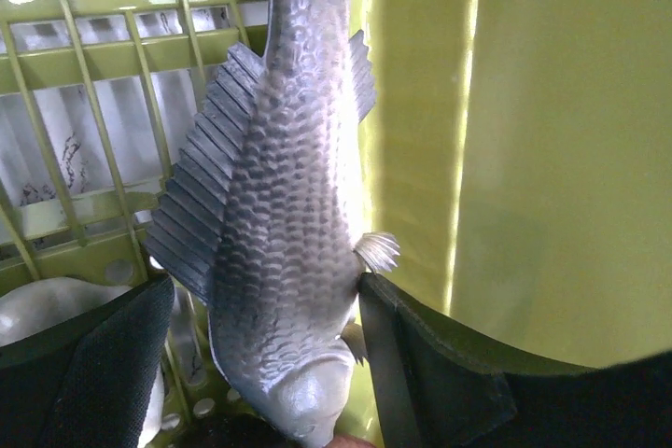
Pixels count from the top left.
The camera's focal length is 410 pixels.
How far off is the grey scaled toy fish near <259, 240> from the hand's fingertips, in inches?
=> I'd put it at 1.3 inches.
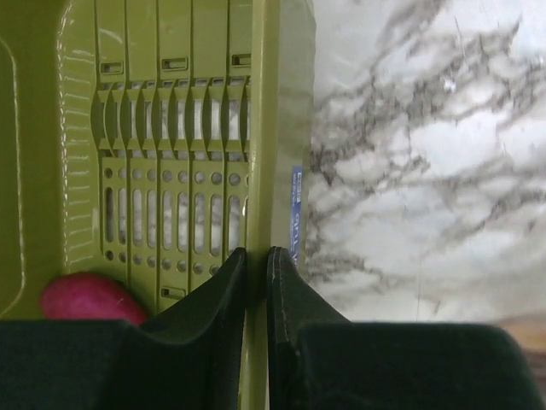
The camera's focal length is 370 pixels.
How far off is the bin near <112, 120> from the hand's fingertips, in inches?
=> I'd put it at 8.5 inches.
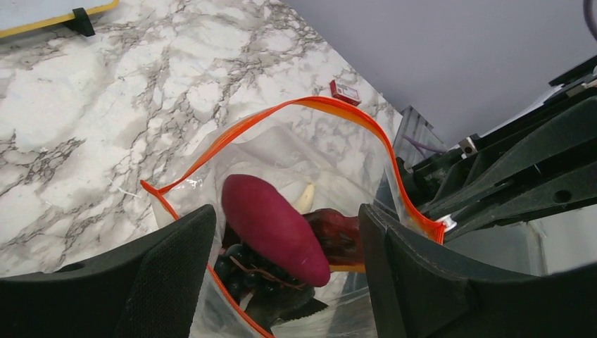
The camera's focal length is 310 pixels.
How far off is the board near <25, 14> from the hand's fingertips, in inches?
=> I'd put it at 15.2 inches.
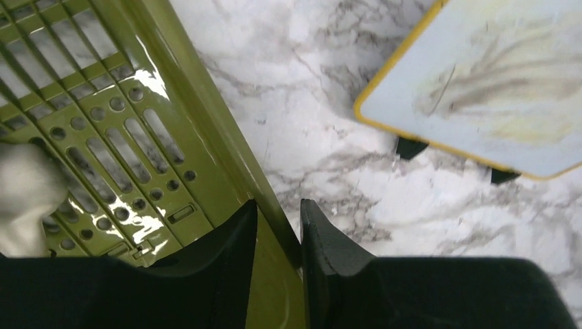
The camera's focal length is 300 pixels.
How far off is the olive-green bin near <122, 109> from the hand's fingertips, in inches?
=> I'd put it at 6.5 inches.
